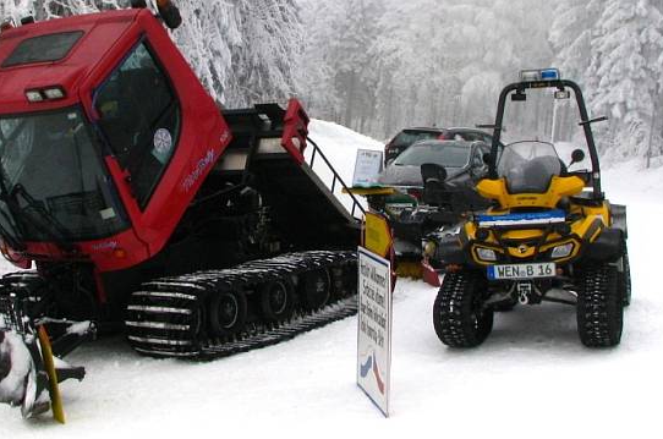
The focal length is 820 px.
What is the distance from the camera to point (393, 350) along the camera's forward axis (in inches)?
284

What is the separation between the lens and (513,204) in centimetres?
710

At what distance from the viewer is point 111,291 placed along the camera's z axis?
24.8ft

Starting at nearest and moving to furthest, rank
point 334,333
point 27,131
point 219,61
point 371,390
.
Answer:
point 371,390
point 27,131
point 334,333
point 219,61

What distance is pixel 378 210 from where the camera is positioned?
10.9 metres

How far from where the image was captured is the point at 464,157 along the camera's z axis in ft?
42.5

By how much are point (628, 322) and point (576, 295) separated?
2.53 feet

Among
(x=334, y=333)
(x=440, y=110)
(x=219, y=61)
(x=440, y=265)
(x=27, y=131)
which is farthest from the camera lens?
(x=440, y=110)

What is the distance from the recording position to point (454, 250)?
703cm

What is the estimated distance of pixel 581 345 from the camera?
6.78m

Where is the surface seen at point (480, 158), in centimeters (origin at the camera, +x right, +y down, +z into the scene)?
(232, -96, 1291)

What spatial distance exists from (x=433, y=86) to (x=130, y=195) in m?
53.5

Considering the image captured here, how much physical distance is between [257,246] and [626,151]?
3599cm

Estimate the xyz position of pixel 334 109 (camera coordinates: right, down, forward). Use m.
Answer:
(0.25, -8.80, 65.54)

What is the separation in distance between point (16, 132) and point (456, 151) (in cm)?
786

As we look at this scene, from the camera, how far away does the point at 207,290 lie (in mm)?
7377

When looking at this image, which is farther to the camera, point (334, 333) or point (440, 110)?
point (440, 110)

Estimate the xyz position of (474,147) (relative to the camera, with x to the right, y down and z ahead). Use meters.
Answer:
(2.27, -1.15, 13.15)

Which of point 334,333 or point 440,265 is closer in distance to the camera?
point 334,333

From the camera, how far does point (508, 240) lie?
22.0 ft

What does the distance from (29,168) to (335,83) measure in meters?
59.7

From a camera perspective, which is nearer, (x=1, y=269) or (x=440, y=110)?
(x=1, y=269)

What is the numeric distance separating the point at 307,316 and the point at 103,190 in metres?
3.02
